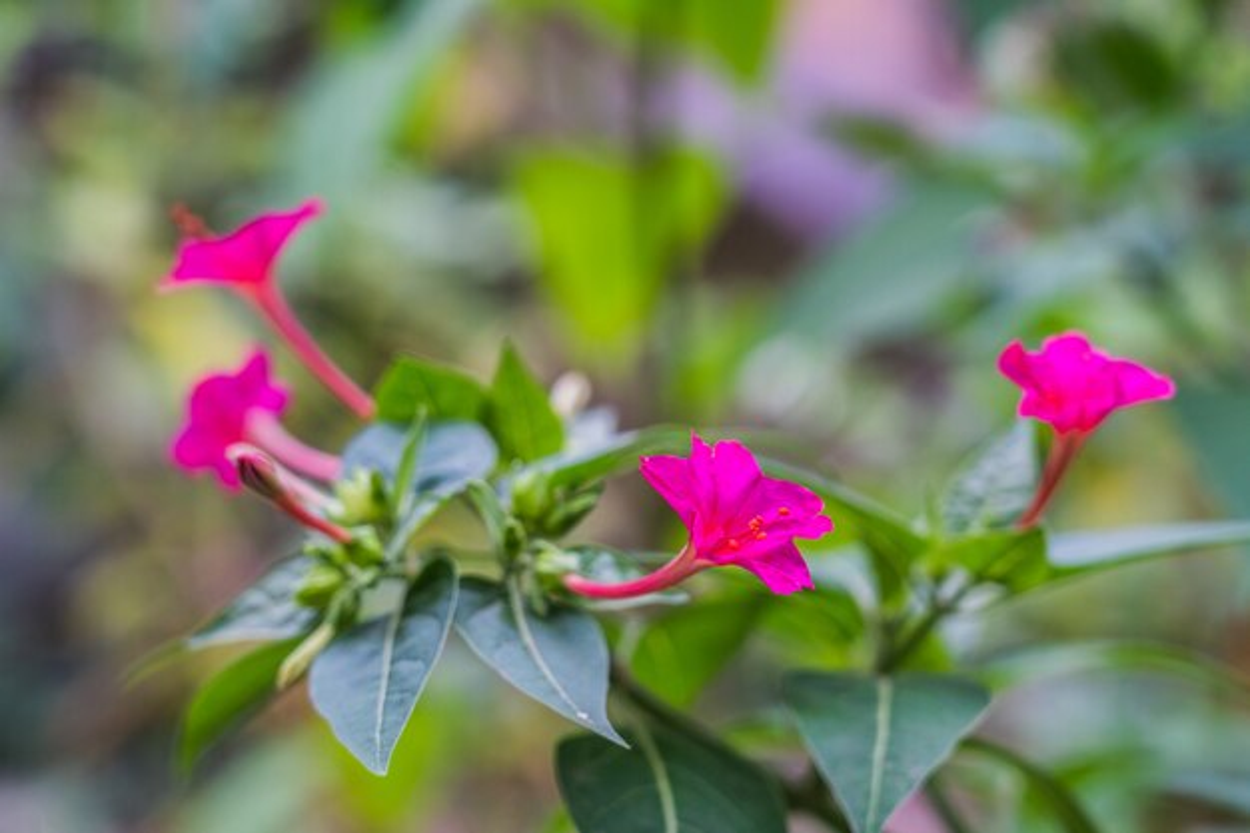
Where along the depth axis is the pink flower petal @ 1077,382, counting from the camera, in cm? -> 39.1 cm, roughly.
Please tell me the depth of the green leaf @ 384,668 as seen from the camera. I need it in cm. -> Depth: 37.0 cm.
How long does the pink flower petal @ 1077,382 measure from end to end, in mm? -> close to 29 mm
